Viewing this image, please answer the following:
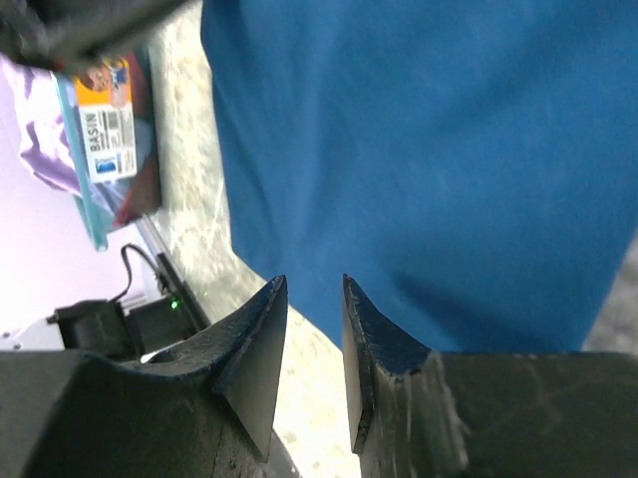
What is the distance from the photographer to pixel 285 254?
22.4 cm

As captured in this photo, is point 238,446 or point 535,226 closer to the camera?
point 238,446

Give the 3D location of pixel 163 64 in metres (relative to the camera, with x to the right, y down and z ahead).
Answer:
(-0.147, -0.156, 0.351)

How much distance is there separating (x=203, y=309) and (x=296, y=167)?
326 millimetres

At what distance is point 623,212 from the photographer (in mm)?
94

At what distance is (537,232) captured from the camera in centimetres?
11.2

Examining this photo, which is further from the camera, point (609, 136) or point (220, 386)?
point (609, 136)

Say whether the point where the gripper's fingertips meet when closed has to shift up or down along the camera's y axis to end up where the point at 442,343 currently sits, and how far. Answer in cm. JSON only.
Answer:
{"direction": "down", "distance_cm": 2.3}

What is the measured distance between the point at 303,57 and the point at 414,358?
0.453 feet

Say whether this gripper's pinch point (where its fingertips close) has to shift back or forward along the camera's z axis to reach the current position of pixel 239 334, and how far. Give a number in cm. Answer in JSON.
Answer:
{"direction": "back", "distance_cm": 6.0}

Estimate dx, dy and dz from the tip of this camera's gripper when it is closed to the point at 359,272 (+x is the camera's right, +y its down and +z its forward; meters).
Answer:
(0.020, -0.002, 0.029)

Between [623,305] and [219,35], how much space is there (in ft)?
0.709

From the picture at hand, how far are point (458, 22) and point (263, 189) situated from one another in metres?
0.138

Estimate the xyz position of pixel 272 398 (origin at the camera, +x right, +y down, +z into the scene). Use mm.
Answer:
(-16, 48, 115)

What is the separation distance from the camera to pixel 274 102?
19.4cm

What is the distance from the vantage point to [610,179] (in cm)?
9.4

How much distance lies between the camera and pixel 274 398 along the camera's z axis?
0.120 m

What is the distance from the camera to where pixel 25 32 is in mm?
145

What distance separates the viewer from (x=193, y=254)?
0.437 meters

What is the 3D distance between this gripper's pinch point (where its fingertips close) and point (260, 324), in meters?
0.054

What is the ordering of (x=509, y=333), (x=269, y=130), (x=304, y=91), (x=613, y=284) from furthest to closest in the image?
(x=269, y=130) → (x=304, y=91) → (x=509, y=333) → (x=613, y=284)

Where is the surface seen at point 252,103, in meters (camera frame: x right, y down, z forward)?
(-0.040, -0.071, 0.208)

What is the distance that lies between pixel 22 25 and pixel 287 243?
143 mm

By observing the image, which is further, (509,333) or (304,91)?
(304,91)

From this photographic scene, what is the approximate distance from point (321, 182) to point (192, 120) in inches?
7.84

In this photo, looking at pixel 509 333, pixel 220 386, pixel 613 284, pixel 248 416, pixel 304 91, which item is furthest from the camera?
pixel 304 91

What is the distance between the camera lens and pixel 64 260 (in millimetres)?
683
